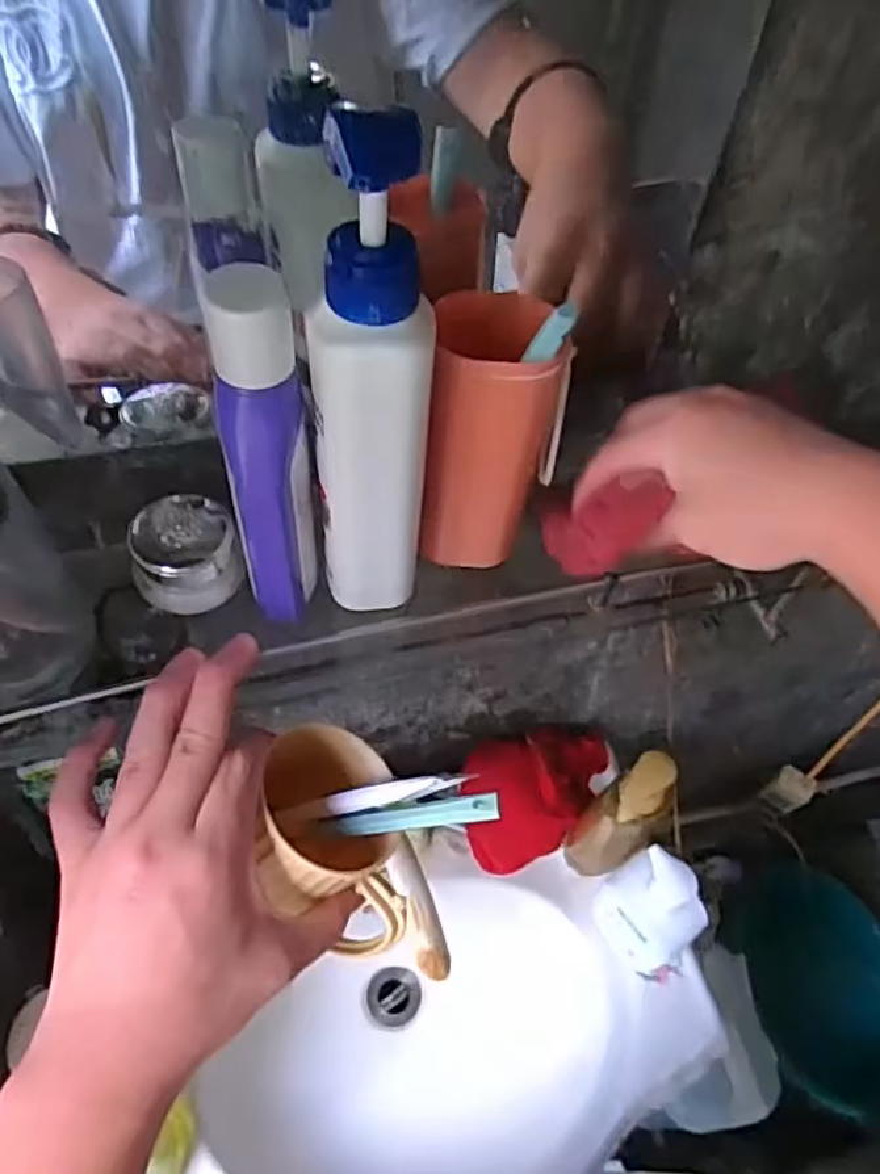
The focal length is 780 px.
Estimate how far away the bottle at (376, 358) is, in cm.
33.4
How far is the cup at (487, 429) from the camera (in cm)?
40.6
